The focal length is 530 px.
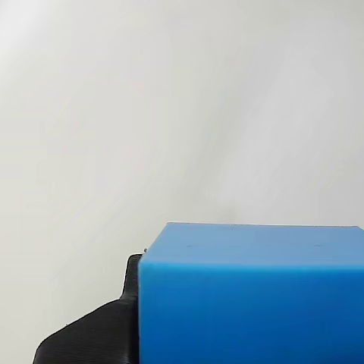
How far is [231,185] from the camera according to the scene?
0.228 m

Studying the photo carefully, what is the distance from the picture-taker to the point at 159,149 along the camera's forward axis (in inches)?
8.92

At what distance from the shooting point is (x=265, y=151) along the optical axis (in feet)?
0.747

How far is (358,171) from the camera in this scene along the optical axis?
22.9 cm

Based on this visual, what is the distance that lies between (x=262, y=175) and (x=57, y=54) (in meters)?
0.107

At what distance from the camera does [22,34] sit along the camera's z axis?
22.3cm

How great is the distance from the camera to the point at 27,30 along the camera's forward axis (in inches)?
8.80

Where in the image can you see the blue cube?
(276,296)

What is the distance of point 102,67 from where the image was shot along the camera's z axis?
0.738ft

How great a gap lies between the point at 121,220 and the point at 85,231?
1.7 cm

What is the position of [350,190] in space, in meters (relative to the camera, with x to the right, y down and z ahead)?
(0.077, 0.004, 0.229)

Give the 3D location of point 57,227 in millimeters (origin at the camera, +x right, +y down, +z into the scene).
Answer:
(-55, 20, 226)

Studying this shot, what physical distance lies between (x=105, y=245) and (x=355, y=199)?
115 mm

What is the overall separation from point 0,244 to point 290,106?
146 mm

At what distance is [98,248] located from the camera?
0.227 meters
